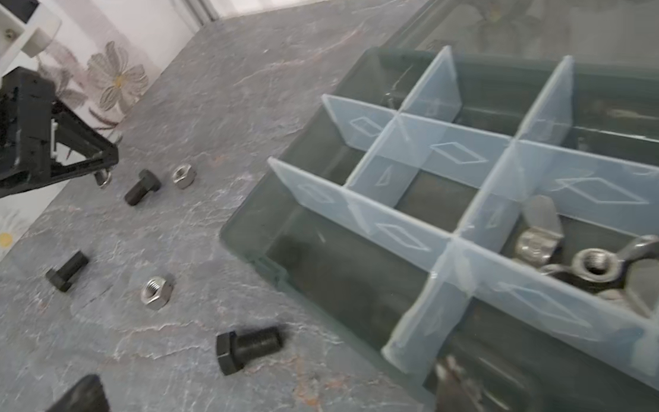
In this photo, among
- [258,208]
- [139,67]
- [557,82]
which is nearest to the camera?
[557,82]

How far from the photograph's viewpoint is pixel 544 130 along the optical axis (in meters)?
0.245

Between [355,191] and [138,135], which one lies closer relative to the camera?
[355,191]

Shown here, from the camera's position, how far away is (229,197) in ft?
1.251

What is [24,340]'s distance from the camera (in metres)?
0.383

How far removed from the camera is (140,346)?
32.1 centimetres

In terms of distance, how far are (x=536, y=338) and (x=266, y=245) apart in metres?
0.179

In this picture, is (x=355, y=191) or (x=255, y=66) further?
(x=255, y=66)

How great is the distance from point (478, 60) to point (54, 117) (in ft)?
1.002

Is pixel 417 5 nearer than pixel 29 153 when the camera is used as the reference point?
No

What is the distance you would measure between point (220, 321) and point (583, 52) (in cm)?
32.4

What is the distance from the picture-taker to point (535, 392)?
0.697 feet

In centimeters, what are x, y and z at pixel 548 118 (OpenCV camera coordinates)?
(12.0, -4.8, 24.4)

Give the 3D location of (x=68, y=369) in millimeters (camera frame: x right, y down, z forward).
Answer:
(-231, 135, 337)

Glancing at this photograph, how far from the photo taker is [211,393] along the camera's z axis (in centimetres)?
27.5

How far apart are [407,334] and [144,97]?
574mm

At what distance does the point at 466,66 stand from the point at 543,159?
0.102m

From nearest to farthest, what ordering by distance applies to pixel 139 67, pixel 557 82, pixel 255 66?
pixel 557 82
pixel 255 66
pixel 139 67

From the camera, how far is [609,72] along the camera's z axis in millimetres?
241

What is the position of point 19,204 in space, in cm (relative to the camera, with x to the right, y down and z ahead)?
(-46.0, -0.1, 53.8)

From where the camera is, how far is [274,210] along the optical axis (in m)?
0.314

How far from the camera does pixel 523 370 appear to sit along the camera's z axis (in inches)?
8.62

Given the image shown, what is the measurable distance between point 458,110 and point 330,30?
9.06 inches
